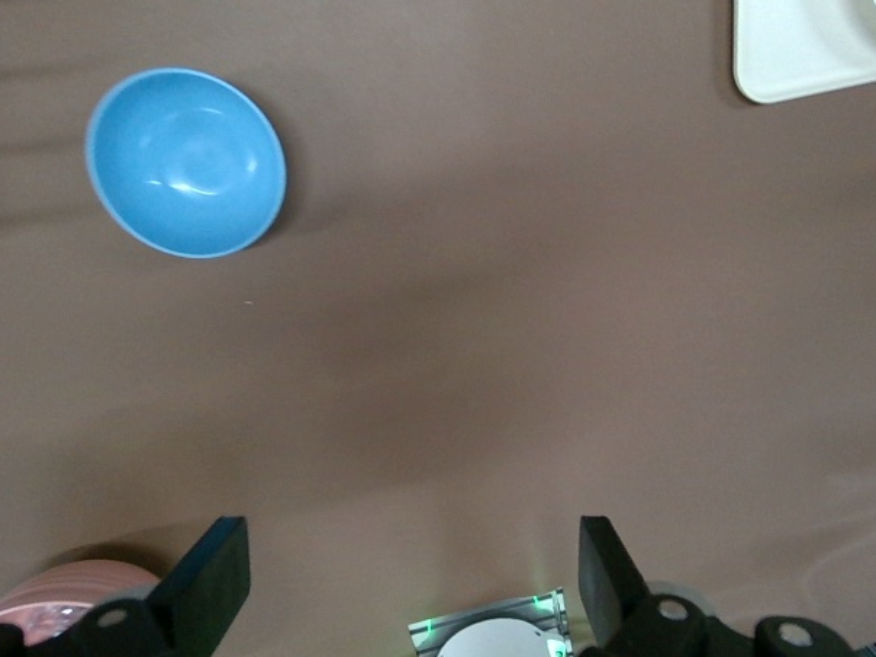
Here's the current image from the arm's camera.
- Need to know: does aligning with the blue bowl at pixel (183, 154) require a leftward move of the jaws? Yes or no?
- yes
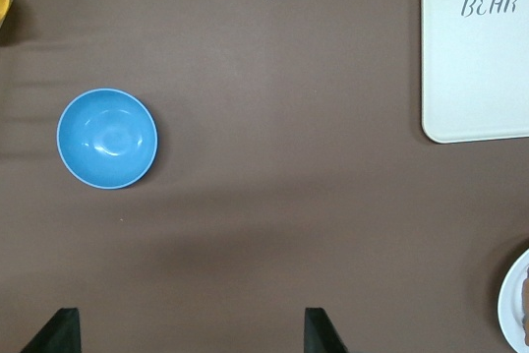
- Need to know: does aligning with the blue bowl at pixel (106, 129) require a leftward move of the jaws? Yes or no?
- yes
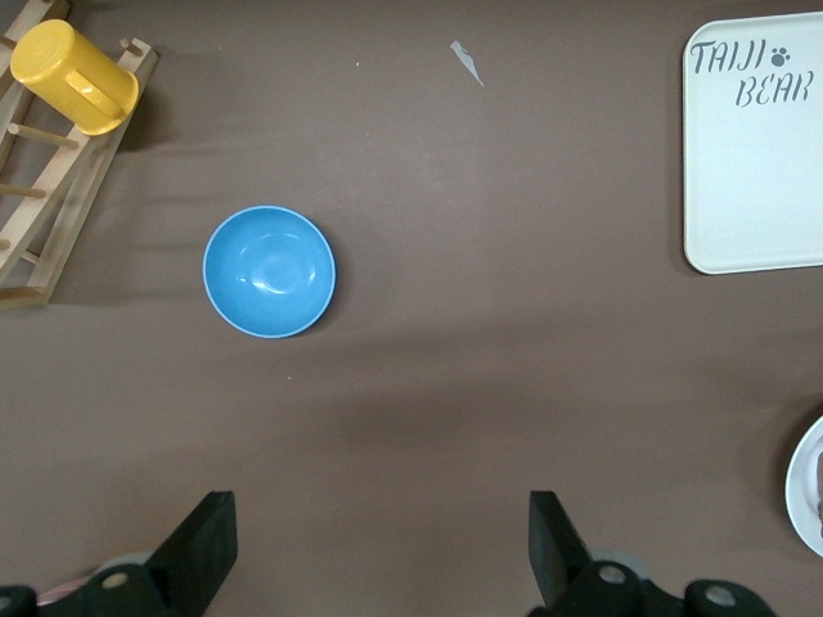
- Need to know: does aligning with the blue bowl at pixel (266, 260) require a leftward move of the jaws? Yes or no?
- yes
